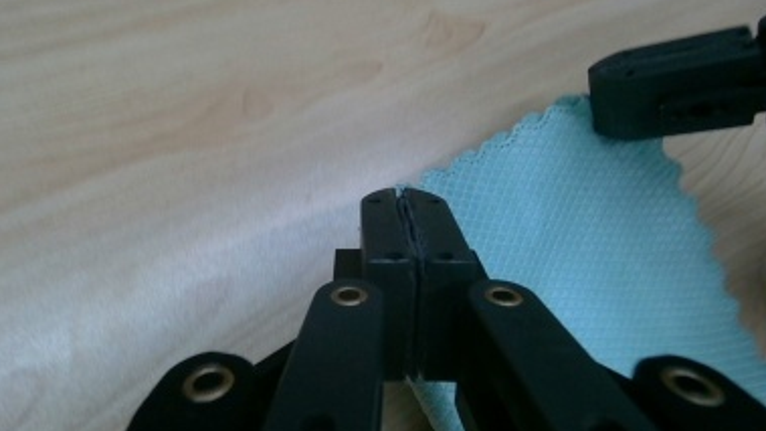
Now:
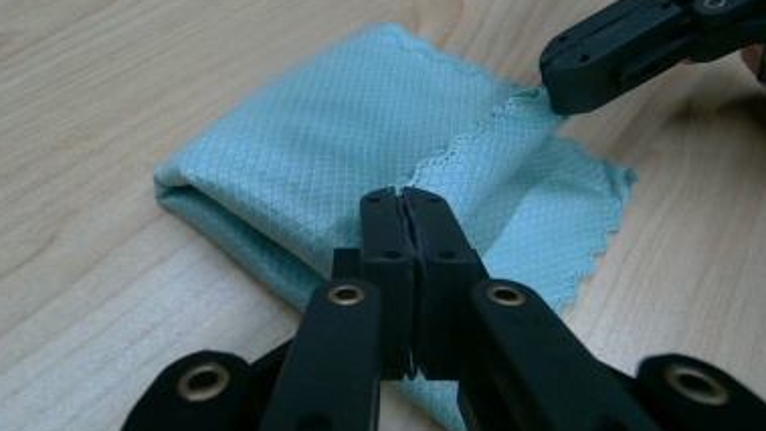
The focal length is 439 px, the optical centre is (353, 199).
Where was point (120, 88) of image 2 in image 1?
hidden
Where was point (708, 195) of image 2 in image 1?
out of view
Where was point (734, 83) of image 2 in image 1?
out of view
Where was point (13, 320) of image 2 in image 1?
out of view
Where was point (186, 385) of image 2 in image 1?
on the gripper
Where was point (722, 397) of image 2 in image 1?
on the gripper
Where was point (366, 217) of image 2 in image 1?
on the gripper
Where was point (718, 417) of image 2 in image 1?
on the gripper
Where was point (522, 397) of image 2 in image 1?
on the gripper
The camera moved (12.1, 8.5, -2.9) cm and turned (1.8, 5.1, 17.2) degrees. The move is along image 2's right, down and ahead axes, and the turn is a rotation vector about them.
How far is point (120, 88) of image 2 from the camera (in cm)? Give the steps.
Same point in image 1: hidden, so can't triangulate
Depth ≈ 16.4 cm
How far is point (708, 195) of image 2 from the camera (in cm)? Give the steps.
Same point in image 1: out of view, so can't triangulate
Depth ≈ 17.4 cm
